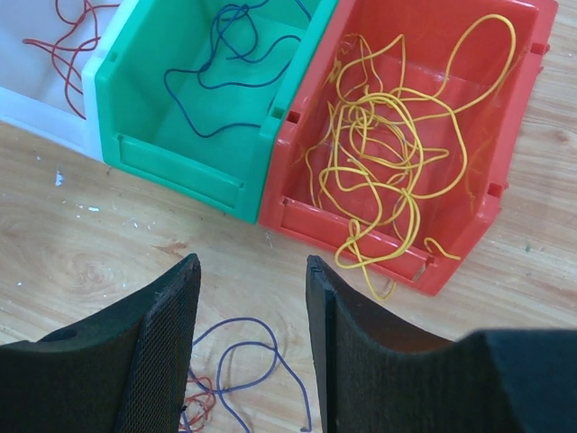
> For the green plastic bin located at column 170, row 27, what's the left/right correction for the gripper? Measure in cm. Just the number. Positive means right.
-6.5
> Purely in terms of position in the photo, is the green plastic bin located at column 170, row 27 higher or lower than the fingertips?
higher
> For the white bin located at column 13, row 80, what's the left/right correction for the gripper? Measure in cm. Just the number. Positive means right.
-20.0
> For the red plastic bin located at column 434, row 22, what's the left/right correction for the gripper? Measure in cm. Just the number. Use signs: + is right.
+11.5
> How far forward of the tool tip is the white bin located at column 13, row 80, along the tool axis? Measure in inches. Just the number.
7.8
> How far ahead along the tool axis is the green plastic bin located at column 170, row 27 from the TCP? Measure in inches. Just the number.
7.7
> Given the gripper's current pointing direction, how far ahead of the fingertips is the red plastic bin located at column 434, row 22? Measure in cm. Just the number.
18.2
